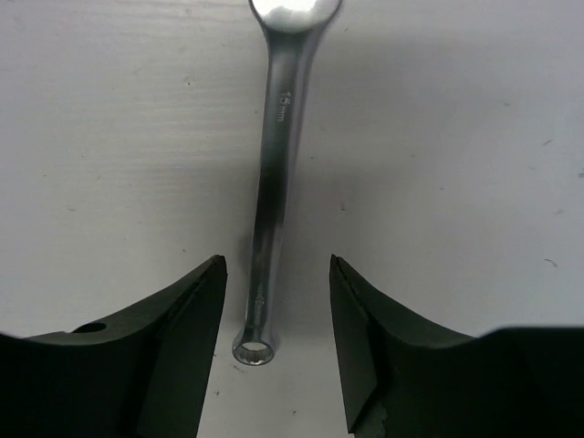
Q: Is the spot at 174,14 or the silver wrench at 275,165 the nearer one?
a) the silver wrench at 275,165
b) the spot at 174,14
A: b
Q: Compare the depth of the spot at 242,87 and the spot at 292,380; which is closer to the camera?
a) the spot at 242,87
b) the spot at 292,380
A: a
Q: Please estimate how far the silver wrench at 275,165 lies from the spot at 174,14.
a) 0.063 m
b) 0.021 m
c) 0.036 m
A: a
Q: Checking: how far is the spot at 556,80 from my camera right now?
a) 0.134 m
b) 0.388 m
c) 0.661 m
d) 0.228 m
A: a
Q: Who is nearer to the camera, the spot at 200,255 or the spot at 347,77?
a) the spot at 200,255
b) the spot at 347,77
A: b
